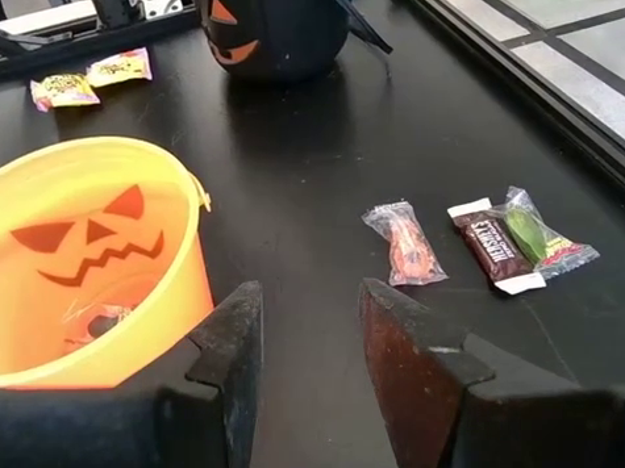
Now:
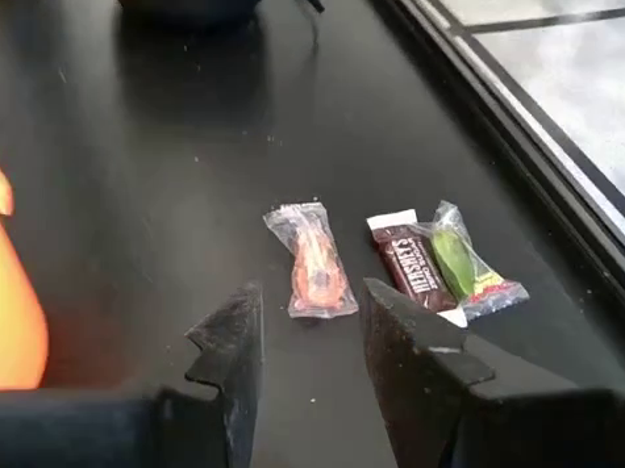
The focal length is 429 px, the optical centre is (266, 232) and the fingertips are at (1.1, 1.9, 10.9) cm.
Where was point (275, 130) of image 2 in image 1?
[364, 151]
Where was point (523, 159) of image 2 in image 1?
[588, 144]
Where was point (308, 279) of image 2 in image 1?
[403, 257]
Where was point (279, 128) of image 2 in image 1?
[367, 149]
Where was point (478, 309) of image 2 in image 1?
[554, 270]
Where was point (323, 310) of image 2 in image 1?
[417, 279]
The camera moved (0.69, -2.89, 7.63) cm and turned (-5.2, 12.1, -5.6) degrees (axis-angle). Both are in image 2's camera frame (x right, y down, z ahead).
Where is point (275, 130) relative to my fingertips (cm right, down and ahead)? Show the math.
Match in image 1: (364, 151)
Lens distortion: small
Without the rotation = (364, 151) rotated by (5.2, -12.1, 5.6) degrees = (282, 118)
Parallax in y = 118 - 130 = -12 px
Pixels from centre = 118 - 232 = -114 px
Depth = (focal length × move down - pixels from centre × move ahead) / parallax = (429 × (-2.89) - (-114) × 7.63) / (-12) = (-1239.81 - (-869.82)) / (-12) = -369.99 / (-12) = 30.8 cm
Right of the camera = (x - centre x) × depth / focal length = (275 - 266) × 30.8 / 429 = 0.6 cm
Down from the camera = (y - centre y) × depth / focal length = (130 - 232) × 30.8 / 429 = -7.3 cm
From the fingertips = (right, down, depth) - fingertips = (0.6, -7.3, 30.8) - (1.1, 1.9, 10.9) = (-0.5, -9.2, 19.9) cm
Would closing now pinch that exact spot? no
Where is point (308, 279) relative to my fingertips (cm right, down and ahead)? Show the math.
Match in image 1: (403, 257)
Lens distortion: small
Without the rotation = (403, 257) rotated by (5.2, -12.1, 5.6) degrees = (307, 226)
Parallax in y = 226 - 279 = -53 px
Pixels from centre = 226 - 232 = -6 px
Depth = (focal length × move down - pixels from centre × move ahead) / parallax = (429 × (-2.89) - (-6) × 7.63) / (-53) = (-1239.81 - (-45.78)) / (-53) = -1194.03 / (-53) = 22.5 cm
Right of the camera = (x - centre x) × depth / focal length = (308 - 266) × 22.5 / 429 = 2.2 cm
Down from the camera = (y - centre y) × depth / focal length = (279 - 232) × 22.5 / 429 = 2.5 cm
From the fingertips = (right, down, depth) - fingertips = (2.2, 2.5, 22.5) - (1.1, 1.9, 10.9) = (1.1, 0.6, 11.6) cm
Would closing now pinch that exact spot? no
